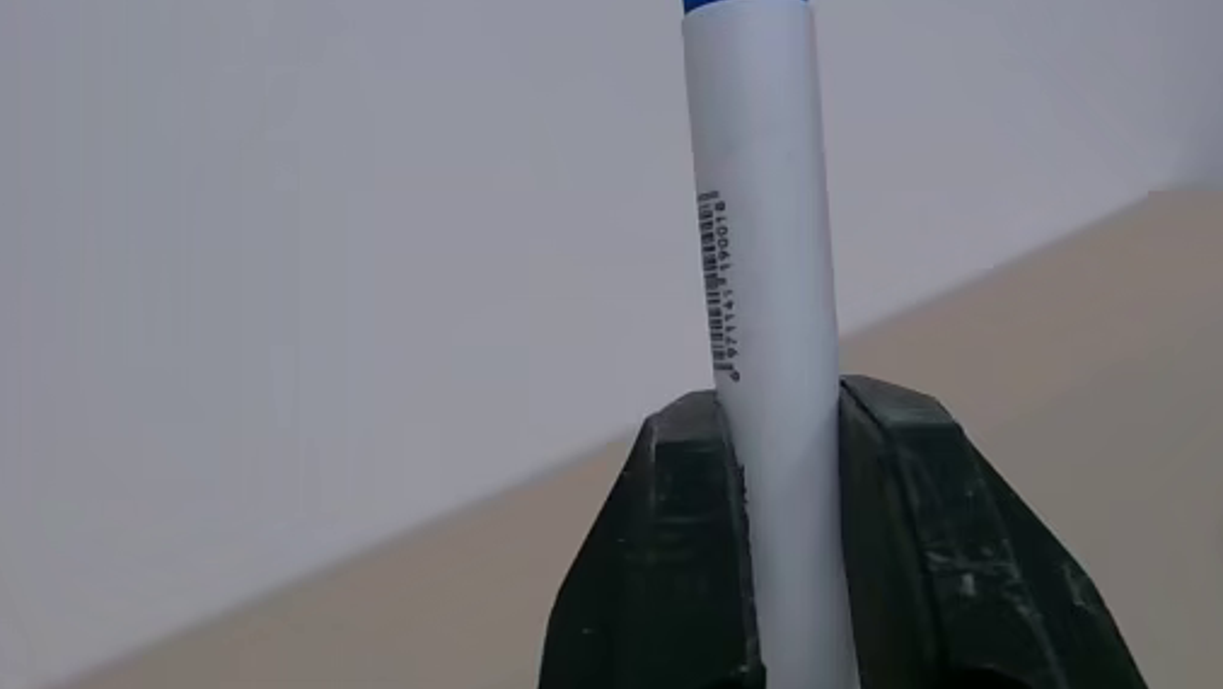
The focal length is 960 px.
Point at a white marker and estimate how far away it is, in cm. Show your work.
Pixel: (750, 64)
Edges: (719, 396), (837, 386)
Span in pixels = √((837 - 719)² + (396 - 386)²) = 118 px
Actual span ≈ 1.2 cm
Depth = focal length · actual span / span in pixels = 960 · 1.2 / 118 = 9.8 cm
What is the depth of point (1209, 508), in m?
0.39
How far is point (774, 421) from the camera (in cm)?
9.1
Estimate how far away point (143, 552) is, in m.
0.51
